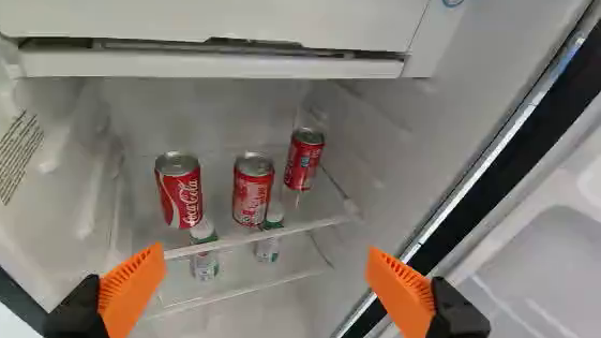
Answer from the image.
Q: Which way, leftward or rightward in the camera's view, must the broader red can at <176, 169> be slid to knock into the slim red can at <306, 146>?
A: rightward
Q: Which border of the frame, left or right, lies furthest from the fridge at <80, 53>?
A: right
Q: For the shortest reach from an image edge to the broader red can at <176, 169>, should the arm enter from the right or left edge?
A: left
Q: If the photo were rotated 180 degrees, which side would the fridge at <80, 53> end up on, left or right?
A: right
